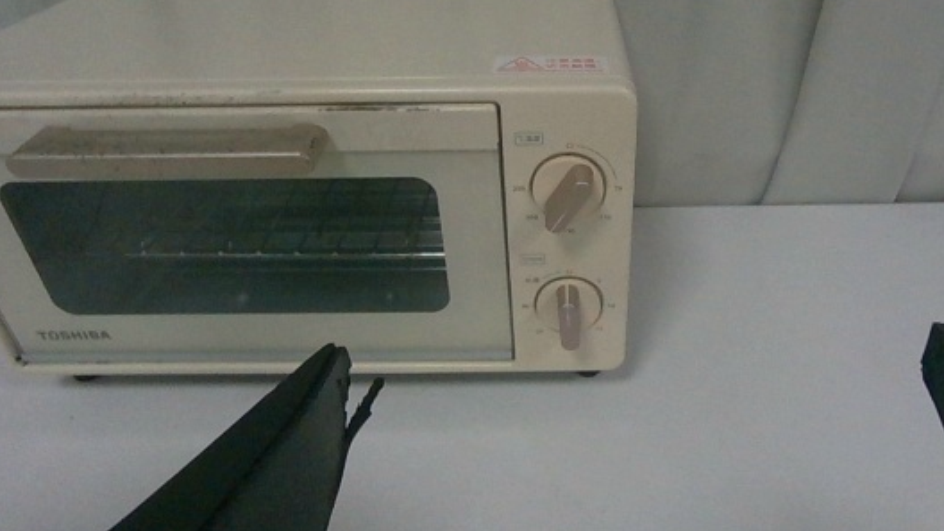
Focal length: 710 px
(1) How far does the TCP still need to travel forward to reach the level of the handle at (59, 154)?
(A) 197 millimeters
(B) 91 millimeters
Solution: (A) 197 millimeters
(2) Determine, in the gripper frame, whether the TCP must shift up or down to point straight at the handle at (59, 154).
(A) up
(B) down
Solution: (B) down
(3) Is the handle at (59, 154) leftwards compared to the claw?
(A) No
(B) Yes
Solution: (B) Yes
